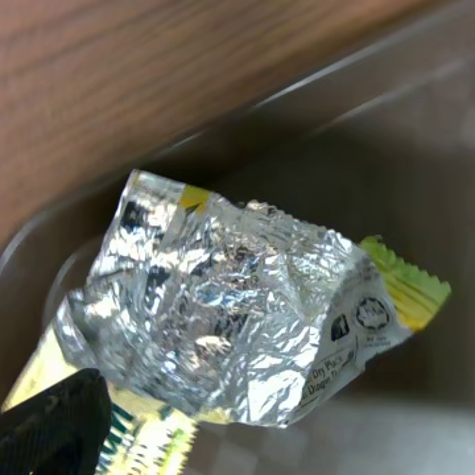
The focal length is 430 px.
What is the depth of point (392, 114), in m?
0.142
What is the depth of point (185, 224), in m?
0.116
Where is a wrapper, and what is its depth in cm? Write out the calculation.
Location: (235, 310)
Edges: (215, 421), (282, 212)
Apparent size = sqrt((282 - 215)^2 + (421 - 212)^2) = 219 px
Real size ≈ 5.4 cm
Distance = focal length * real size / apparent size = 430 * 5.4 / 219 = 10.6 cm
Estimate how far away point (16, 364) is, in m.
0.144
